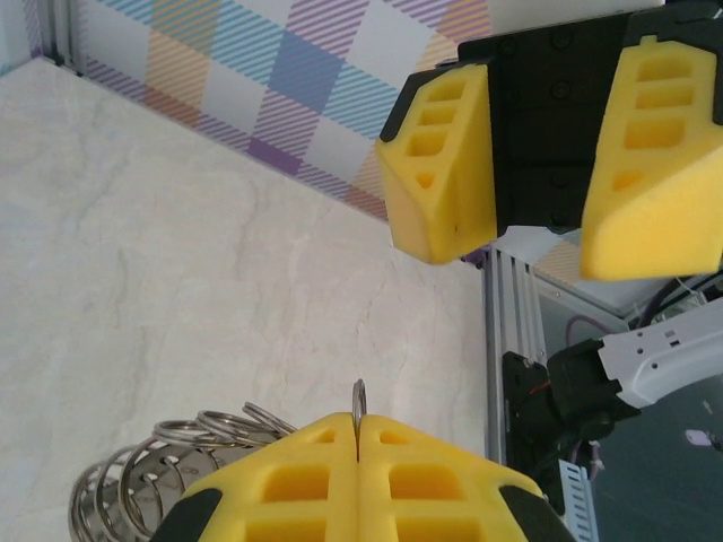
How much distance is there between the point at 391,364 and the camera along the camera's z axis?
0.529 metres

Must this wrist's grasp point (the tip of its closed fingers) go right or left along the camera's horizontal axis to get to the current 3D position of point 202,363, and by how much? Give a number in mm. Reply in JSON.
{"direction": "left", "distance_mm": 151}

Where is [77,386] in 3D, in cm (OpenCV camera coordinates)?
(-23.8, 9.8, 37.7)

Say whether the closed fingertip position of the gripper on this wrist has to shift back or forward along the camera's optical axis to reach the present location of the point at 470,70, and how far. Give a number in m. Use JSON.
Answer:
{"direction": "forward", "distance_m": 0.038}

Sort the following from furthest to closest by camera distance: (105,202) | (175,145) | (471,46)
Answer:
(175,145), (105,202), (471,46)

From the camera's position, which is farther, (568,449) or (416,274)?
(416,274)

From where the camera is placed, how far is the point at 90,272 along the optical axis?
0.443 meters

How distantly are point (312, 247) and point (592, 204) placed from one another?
1.692ft

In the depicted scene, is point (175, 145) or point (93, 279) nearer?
point (93, 279)

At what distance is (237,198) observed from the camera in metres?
0.590

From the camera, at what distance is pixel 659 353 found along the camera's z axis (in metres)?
0.412

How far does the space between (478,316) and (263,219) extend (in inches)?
13.13

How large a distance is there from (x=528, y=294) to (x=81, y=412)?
632mm

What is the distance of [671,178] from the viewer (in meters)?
0.082

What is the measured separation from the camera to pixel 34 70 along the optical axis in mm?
577

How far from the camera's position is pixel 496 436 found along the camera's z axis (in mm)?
521

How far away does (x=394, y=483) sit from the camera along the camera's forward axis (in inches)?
2.78

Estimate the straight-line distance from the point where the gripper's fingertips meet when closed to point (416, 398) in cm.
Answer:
44.2

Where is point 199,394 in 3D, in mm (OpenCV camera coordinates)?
(-146, 115, 416)

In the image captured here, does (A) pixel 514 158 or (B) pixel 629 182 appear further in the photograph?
(A) pixel 514 158

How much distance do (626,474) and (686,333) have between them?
273 mm

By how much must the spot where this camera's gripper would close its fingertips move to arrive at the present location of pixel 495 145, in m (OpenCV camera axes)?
(0.045, -0.077, 0.052)

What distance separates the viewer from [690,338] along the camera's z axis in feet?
1.307

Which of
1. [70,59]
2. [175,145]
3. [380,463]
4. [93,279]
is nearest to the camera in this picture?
[380,463]

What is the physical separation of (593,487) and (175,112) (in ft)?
2.607

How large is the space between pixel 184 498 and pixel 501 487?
0.045 meters

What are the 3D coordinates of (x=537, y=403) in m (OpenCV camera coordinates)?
(0.215, 0.155, 0.521)
